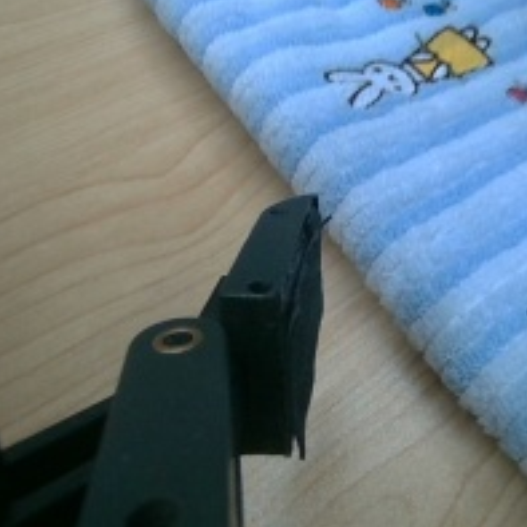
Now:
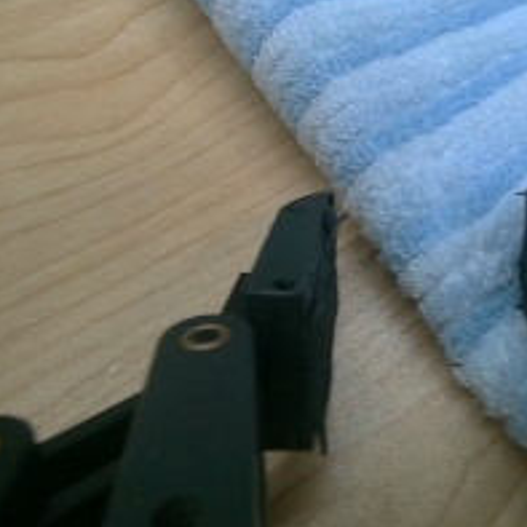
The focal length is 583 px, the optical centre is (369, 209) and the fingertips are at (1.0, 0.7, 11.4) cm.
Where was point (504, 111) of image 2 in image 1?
[481, 206]
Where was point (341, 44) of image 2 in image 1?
[356, 161]
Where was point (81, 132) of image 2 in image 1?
[167, 236]
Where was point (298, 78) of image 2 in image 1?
[326, 189]
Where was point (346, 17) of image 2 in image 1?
[359, 139]
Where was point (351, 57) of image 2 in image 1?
[364, 170]
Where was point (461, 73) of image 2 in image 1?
[449, 177]
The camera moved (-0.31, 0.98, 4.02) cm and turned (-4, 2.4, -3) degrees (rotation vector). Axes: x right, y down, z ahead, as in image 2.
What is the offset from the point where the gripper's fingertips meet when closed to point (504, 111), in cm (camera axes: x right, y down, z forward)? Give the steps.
In image 1: (481, 206)
Lens distortion: small
With the camera's turn undone = (481, 206) rotated by (4, -2.4, 3) degrees = (457, 171)
Disparity in y = 171 − 111 = 60 px
Pixels from centre = 171 − 209 = -38 px
Depth = (focal length × move down − pixels from centre × move ahead) ÷ disparity = (583 × 0.98 − (-38) × 4.02) ÷ 60 = (571.34 − (-152.76)) ÷ 60 = 724.1 ÷ 60 = 12.1 cm
Right of the camera = (x − centre x) × depth ÷ focal length = (504 − 369) × 12.1 ÷ 583 = 2.8 cm
Down from the camera = (y − centre y) × depth ÷ focal length = (111 − 209) × 12.1 ÷ 583 = -2.0 cm
Offset = (right, down, depth) − fingertips = (2.8, -2.0, 12.1) − (1.0, 0.7, 11.4) = (1.8, -2.7, 0.7) cm
Between the fingers? no
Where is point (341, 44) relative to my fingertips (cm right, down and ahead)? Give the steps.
In image 1: (356, 161)
Lens distortion: small
With the camera's turn undone = (356, 161) rotated by (4, -2.4, 3) degrees = (335, 118)
Disparity in y = 118 − 44 = 74 px
Pixels from centre = 118 − 209 = -91 px
Depth = (focal length × move down − pixels from centre × move ahead) ÷ disparity = (583 × 0.98 − (-91) × 4.02) ÷ 74 = (571.34 − (-365.82)) ÷ 74 = 937.16 ÷ 74 = 12.7 cm
Right of the camera = (x − centre x) × depth ÷ focal length = (341 − 369) × 12.7 ÷ 583 = -0.6 cm
Down from the camera = (y − centre y) × depth ÷ focal length = (44 − 209) × 12.7 ÷ 583 = -3.6 cm
Offset = (right, down, depth) − fingertips = (-0.6, -3.6, 12.7) − (1.0, 0.7, 11.4) = (-1.6, -4.3, 1.3) cm
Between the fingers? no
